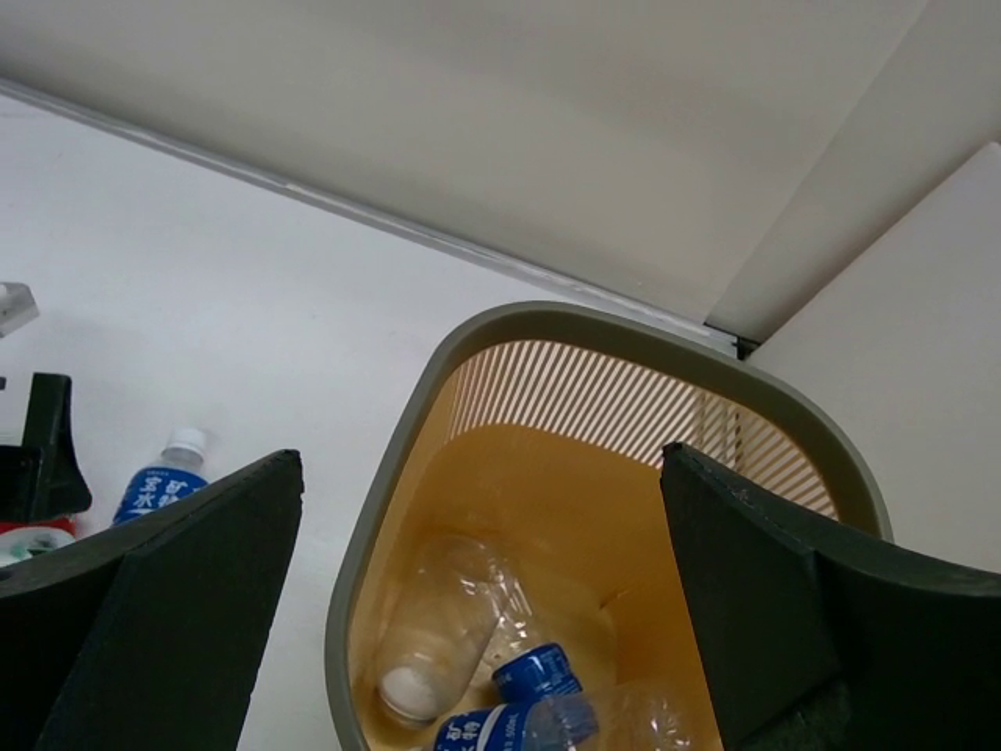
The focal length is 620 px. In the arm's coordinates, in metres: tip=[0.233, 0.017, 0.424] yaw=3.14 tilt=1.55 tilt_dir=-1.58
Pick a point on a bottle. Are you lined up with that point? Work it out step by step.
Bottle: pixel (172, 477)
Going straight down, the gripper lands at: (377, 724)
Offset right in the picture ≈ -0.177 m
Offset up in the picture ≈ 0.161 m
Picture right, in the arm's axes = (cos(yaw), sin(yaw)) = (cos(3.14), sin(3.14)) = (-1.000, 0.002)
Picture up, in the arm's axes = (-sin(yaw), cos(yaw)) = (-0.002, -1.000)
Move = offset right * picture right + offset up * picture up = -0.177 * (-1.000, 0.002) + 0.161 * (-0.002, -1.000) = (0.177, -0.161) m
New position = tip + move = (0.233, 0.017) + (0.177, -0.161) = (0.410, -0.144) m
Length of the move = sqrt(0.177^2 + (-0.161)^2) = 0.239 m
Lined up (within 0.02 m)? 0.239 >= 0.02, so no
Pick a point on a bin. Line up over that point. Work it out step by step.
Bin: pixel (543, 410)
Going straight down, the gripper lands at: (377, 724)
Offset right in the picture ≈ 0.073 m
Offset up in the picture ≈ 0.147 m
Picture right, in the arm's axes = (cos(yaw), sin(yaw)) = (cos(3.14), sin(3.14)) = (-1.000, 0.002)
Picture up, in the arm's axes = (-sin(yaw), cos(yaw)) = (-0.002, -1.000)
Move = offset right * picture right + offset up * picture up = 0.073 * (-1.000, 0.002) + 0.147 * (-0.002, -1.000) = (-0.073, -0.147) m
New position = tip + move = (0.233, 0.017) + (-0.073, -0.147) = (0.160, -0.130) m
Length of the move = sqrt((-0.073)^2 + (-0.147)^2) = 0.164 m
Lined up to begin with (within 0.02 m)? 0.164 >= 0.02, so no
